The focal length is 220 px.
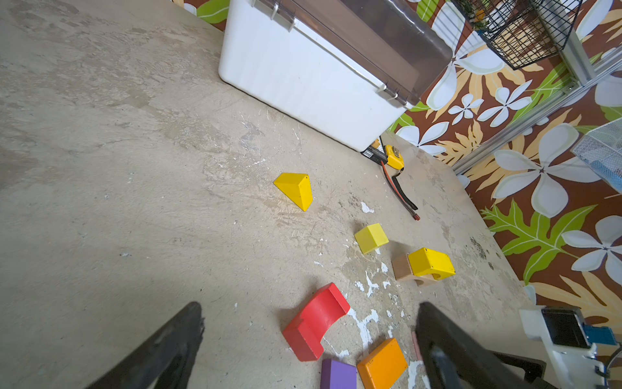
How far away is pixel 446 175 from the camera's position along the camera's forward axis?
738 mm

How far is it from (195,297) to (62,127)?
18.9 centimetres

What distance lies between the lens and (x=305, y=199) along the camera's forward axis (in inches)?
11.71

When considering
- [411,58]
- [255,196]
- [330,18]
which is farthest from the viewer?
[411,58]

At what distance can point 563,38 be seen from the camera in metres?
0.517

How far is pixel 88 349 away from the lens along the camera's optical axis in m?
0.139

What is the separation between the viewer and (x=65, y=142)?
19.2 cm

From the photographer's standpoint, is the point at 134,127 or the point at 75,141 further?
the point at 134,127

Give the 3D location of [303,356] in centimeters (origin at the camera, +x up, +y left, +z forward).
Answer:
(-13.6, 0.6, 19.3)

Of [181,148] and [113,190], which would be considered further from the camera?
[181,148]

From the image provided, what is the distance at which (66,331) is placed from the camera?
13.7 centimetres

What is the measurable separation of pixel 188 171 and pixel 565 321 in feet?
1.362

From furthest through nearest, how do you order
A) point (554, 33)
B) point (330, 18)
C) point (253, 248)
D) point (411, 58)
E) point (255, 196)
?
1. point (554, 33)
2. point (411, 58)
3. point (330, 18)
4. point (255, 196)
5. point (253, 248)

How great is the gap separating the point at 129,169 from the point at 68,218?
5.8 centimetres

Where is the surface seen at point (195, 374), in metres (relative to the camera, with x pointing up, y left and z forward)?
(-0.124, 0.083, 0.158)

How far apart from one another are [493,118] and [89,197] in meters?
0.978

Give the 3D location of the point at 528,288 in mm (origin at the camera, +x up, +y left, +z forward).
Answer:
(-260, -627, 623)

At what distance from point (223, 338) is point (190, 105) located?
26.4 cm

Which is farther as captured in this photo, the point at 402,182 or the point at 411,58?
the point at 402,182

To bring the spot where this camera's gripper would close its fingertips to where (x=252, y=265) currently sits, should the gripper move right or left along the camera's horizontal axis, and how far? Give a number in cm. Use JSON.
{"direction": "left", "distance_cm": 5.8}

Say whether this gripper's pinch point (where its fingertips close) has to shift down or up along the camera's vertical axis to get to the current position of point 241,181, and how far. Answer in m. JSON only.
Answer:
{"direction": "up", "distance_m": 0.064}

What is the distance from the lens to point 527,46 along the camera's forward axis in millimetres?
537

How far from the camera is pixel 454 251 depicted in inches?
18.68

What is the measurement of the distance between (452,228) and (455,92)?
0.378m

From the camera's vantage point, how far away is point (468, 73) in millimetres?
596

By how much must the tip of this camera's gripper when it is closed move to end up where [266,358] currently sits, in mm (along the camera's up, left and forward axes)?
(-82, 37, 93)

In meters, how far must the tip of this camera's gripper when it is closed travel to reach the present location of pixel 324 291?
0.138
